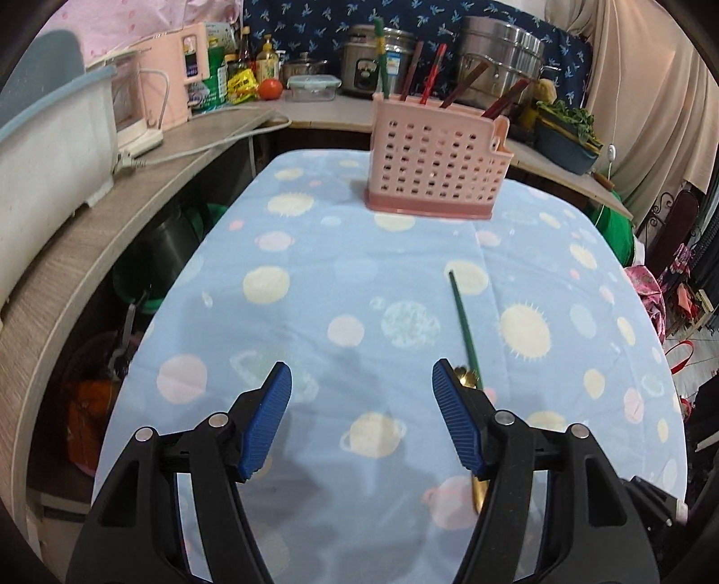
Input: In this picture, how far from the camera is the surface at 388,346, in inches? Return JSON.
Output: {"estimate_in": 8.7}
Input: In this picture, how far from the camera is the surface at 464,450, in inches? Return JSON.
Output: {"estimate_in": 3.0}
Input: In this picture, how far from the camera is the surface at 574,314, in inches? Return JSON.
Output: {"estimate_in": 10.0}
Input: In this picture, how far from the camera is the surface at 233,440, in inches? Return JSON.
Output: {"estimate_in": 2.7}
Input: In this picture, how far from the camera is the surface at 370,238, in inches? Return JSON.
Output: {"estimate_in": 12.1}
